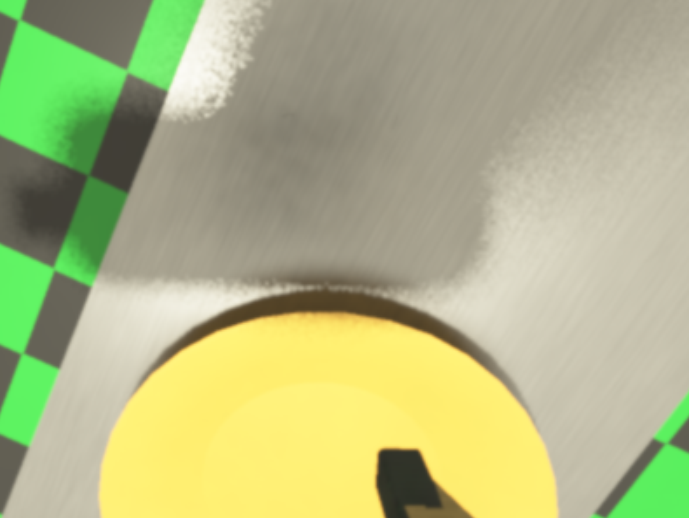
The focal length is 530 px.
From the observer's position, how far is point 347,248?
0.24 m

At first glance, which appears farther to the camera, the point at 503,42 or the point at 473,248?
the point at 473,248

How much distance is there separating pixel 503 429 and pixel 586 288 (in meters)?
0.07

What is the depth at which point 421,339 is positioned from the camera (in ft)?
0.75

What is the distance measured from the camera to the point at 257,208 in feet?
0.76

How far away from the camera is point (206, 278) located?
0.24 meters

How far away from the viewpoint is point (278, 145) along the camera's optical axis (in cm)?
22.4

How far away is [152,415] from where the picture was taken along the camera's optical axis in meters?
0.24

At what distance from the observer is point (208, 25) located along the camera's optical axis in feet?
0.68

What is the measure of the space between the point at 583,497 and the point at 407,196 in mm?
179

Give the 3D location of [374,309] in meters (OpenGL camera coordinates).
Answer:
(0.012, -0.023, -0.251)

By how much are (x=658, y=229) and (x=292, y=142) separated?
16.2 centimetres

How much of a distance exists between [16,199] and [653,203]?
0.923ft

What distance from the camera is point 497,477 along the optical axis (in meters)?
0.27

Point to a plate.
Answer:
(290,477)

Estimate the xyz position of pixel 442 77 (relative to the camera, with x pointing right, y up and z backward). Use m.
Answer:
(0.039, 0.075, -0.220)
